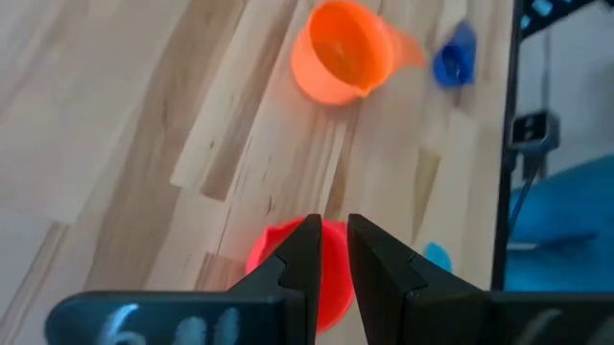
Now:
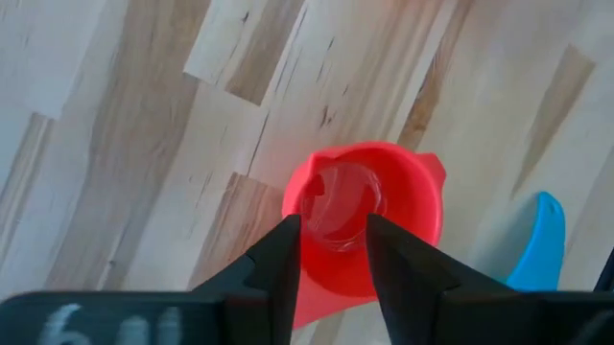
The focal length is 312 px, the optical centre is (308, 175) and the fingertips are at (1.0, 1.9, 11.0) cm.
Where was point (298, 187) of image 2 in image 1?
[256, 257]
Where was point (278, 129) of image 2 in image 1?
[238, 218]
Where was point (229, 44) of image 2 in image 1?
[201, 162]
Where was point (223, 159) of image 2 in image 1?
[199, 243]
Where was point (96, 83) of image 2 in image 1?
[105, 196]
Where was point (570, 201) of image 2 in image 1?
[451, 248]
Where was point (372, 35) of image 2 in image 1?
[296, 151]
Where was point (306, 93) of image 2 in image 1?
[256, 191]
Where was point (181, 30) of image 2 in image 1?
[168, 155]
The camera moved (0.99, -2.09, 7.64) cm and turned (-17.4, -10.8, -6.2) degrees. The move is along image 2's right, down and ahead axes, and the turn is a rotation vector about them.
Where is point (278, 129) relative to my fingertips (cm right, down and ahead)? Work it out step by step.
In image 1: (238, 218)
Lens distortion: small
With the camera's turn undone = (238, 218) rotated by (17.4, 10.8, 6.2) degrees = (299, 118)
Disparity in x = 299 − 278 = 21 px
Pixels from centre = 299 − 308 = -9 px
Depth = (focal length × move right − pixels from centre × move ahead) / disparity = (312 × 0.99 − (-9) × 7.64) / 21 = (308.88 − (-68.76)) / 21 = 377.64 / 21 = 18.0 cm
Right of the camera = (x − centre x) × depth / focal length = (278 − 308) × 18.0 / 312 = -1.7 cm
Down from the camera = (y − centre y) × depth / focal length = (129 − 175) × 18.0 / 312 = -2.7 cm
Offset = (right, down, depth) − fingertips = (-1.7, -2.7, 18.0) − (1.0, 1.9, 11.0) = (-2.7, -4.6, 7.0) cm
Between the fingers? no
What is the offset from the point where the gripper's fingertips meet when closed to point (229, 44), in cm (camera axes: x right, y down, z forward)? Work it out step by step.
In image 1: (201, 162)
Lens distortion: small
With the camera's turn undone = (201, 162) rotated by (17.4, 10.8, 6.2) degrees = (266, 57)
Disparity in x = 266 − 229 = 37 px
Pixels from centre = 266 − 308 = -42 px
Depth = (focal length × move right − pixels from centre × move ahead) / disparity = (312 × 0.99 − (-42) × 7.64) / 37 = (308.88 − (-320.88)) / 37 = 629.76 / 37 = 17.0 cm
Right of the camera = (x − centre x) × depth / focal length = (229 − 308) × 17.0 / 312 = -4.3 cm
Down from the camera = (y − centre y) × depth / focal length = (44 − 175) × 17.0 / 312 = -7.1 cm
Offset = (right, down, depth) − fingertips = (-4.3, -7.1, 17.0) − (1.0, 1.9, 11.0) = (-5.3, -9.0, 6.0) cm
Between the fingers? no
